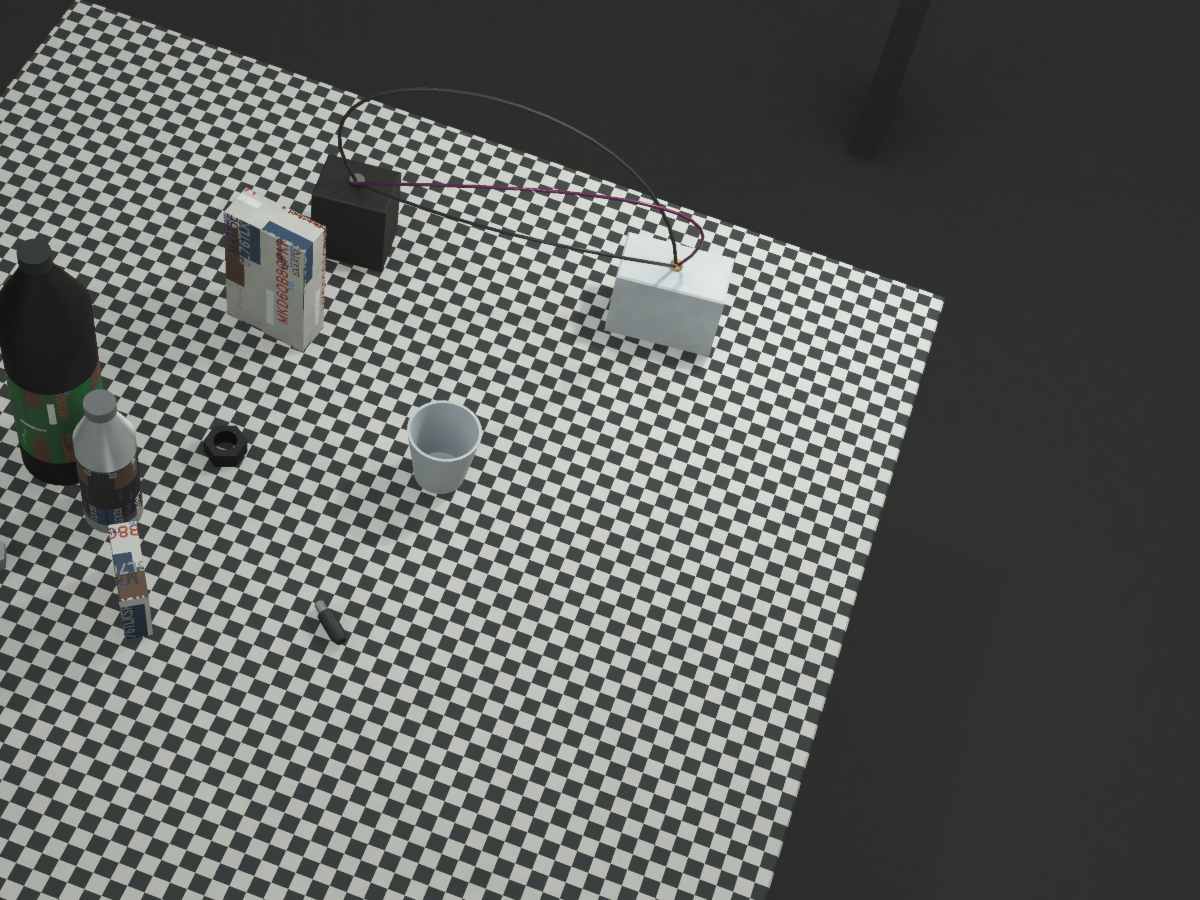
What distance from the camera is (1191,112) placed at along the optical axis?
339.2 centimetres

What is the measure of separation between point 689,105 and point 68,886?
193.9 centimetres

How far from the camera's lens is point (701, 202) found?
10.164 feet

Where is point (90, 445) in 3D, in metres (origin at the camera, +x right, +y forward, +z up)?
(-0.479, 1.770, 0.004)

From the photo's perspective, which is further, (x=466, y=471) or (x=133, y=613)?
(x=466, y=471)

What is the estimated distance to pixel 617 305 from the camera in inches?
81.79

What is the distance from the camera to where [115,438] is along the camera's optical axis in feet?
5.812

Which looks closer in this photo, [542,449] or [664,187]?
[542,449]

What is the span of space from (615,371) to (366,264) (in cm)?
30.6

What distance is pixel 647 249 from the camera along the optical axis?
6.784 ft

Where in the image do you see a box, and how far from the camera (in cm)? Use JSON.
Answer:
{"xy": [275, 269], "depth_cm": 195.3}

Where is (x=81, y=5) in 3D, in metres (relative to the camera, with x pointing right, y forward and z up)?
(-0.633, 2.297, 0.542)

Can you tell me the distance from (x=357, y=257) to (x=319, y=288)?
123 mm

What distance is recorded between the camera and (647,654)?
188.7 centimetres

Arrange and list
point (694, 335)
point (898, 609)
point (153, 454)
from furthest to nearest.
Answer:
1. point (898, 609)
2. point (694, 335)
3. point (153, 454)

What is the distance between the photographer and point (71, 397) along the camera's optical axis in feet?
5.887

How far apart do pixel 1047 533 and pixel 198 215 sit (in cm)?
136.7

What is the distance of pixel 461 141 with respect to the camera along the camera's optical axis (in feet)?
7.397
